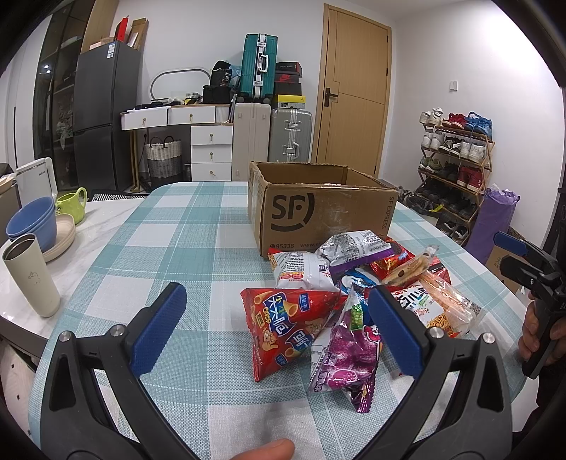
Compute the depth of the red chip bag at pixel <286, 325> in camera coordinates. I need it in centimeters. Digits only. 17.8
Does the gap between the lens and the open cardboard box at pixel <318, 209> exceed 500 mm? No.
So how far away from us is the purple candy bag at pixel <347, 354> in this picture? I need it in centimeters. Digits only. 15.1
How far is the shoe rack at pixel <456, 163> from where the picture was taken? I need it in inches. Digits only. 61.2
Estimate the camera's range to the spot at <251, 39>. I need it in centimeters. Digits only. 165.2
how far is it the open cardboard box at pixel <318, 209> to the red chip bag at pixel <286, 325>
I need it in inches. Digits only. 7.7
